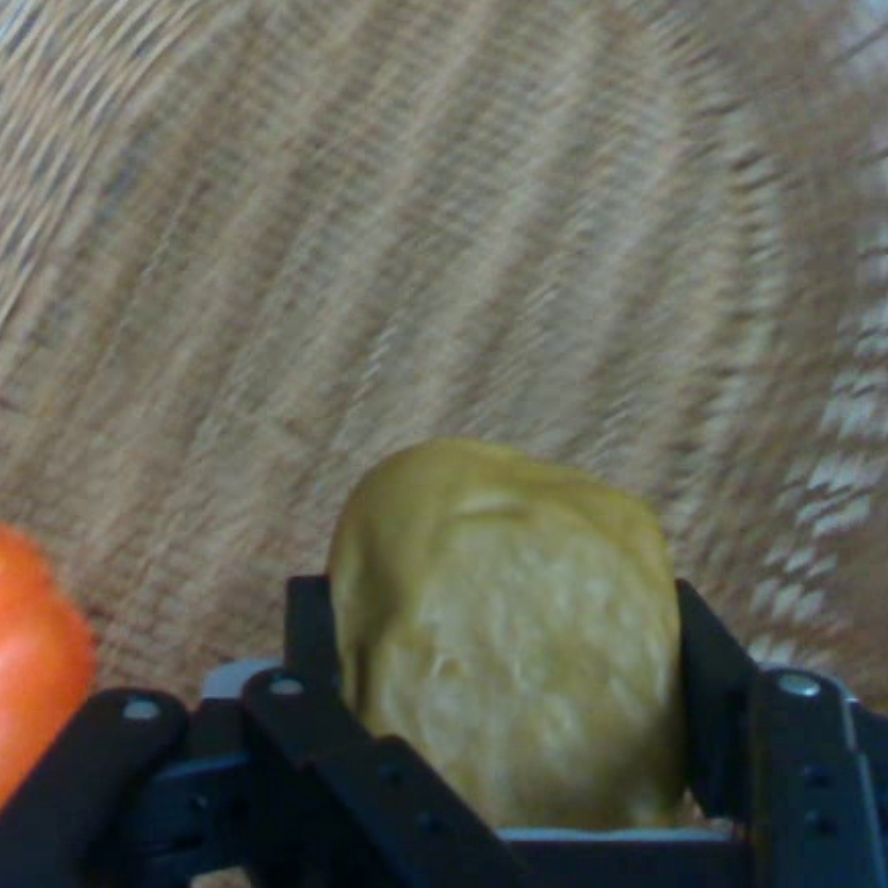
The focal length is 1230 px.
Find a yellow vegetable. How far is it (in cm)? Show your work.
Location: (508, 595)
Endpoints: (339, 640), (679, 629)
Span in pixels = √((679 − 339)² + (640 − 629)²) = 340 px
Actual span ≈ 4.3 cm
Depth = focal length × actual span ÷ span in pixels = 1230 × 4.3 ÷ 340 = 15.6 cm
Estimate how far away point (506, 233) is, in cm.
30.6
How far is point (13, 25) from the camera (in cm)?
31.5
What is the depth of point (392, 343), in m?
0.302
